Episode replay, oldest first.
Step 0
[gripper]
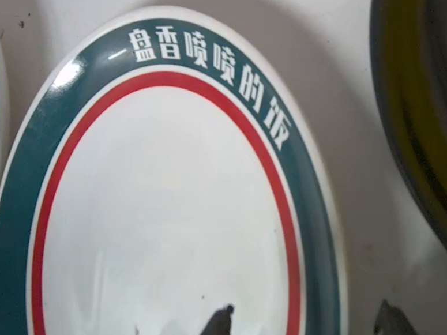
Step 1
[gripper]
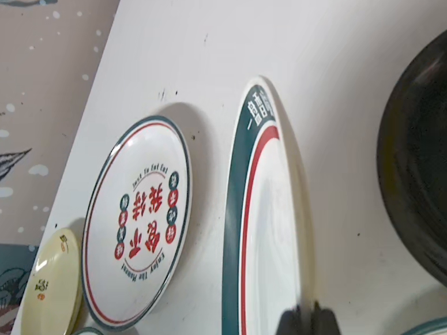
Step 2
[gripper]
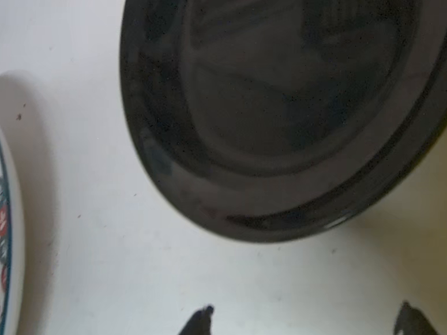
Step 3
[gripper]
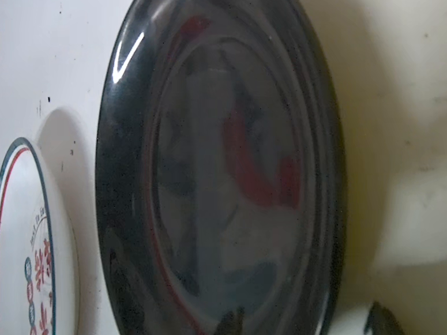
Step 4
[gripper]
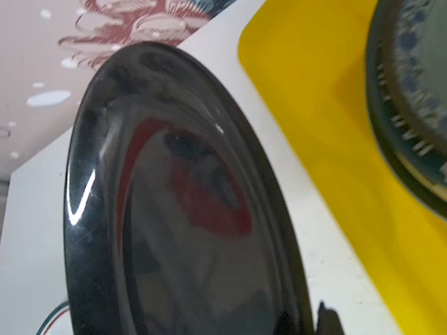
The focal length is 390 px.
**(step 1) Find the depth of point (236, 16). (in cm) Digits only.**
41.2

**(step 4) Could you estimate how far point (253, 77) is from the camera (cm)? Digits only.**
23.4

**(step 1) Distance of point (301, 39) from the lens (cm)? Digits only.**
32.7

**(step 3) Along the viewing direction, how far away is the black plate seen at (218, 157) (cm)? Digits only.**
13.8

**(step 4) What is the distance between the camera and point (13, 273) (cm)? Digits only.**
68.2

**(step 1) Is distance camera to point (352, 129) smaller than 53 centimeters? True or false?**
true

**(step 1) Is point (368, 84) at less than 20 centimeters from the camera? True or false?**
false

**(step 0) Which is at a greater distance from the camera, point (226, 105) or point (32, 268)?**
point (32, 268)

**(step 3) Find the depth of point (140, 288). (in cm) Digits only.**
17.9

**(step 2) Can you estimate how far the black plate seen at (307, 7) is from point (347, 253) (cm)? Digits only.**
7.7

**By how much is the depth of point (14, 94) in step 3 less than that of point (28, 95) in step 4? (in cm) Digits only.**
14.3

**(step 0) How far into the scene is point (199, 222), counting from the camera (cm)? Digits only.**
15.5

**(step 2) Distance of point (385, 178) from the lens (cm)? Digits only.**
9.5

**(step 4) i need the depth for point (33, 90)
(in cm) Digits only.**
60.3

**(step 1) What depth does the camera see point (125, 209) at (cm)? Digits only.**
48.7

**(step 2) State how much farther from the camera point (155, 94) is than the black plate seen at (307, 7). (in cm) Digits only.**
3.5

